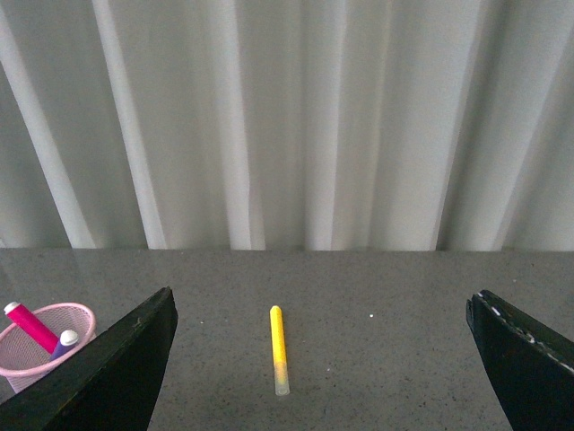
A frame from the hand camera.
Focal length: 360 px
Input: In the actual world, the pink pen at (32,327) is how far from the spot at (260,241)?
Output: 0.372 m
Input: Less than 0.04 m from the camera: is that where the spot at (524,359) is?
Output: No
Input: Need to know the nearer one: the spot at (186,109) or the pink cup at (46,346).
Output: The pink cup at (46,346)
